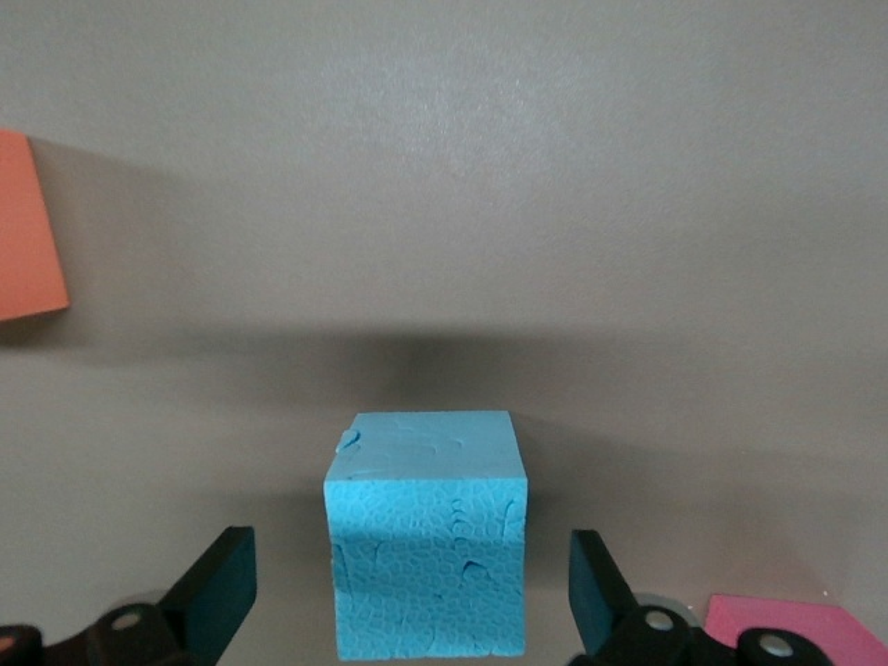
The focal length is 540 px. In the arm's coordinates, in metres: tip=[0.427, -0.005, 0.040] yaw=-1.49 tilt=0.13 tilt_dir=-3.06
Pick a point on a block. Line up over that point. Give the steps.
Block: at (423, 486)
Going straight down, the gripper lands at: (414, 542)
Offset right in the image ≈ 0.004 m
Offset up in the image ≈ 0.024 m
Image right, in the arm's axes = (cos(yaw), sin(yaw)) = (cos(-1.49), sin(-1.49)) = (0.081, -0.997)
Image up, in the arm's axes = (-sin(yaw), cos(yaw)) = (0.997, 0.081)
Move = offset right × image right + offset up × image up = 0.004 × (0.081, -0.997) + 0.024 × (0.997, 0.081) = (0.024, -0.002) m
New position = tip + move = (0.427, -0.005) + (0.024, -0.002) = (0.451, -0.007) m
Length of the move = √(0.024² + (-0.002)²) = 0.024 m
Lined up before the move (within 0.02 m)? 0.024 ≥ 0.02, so no
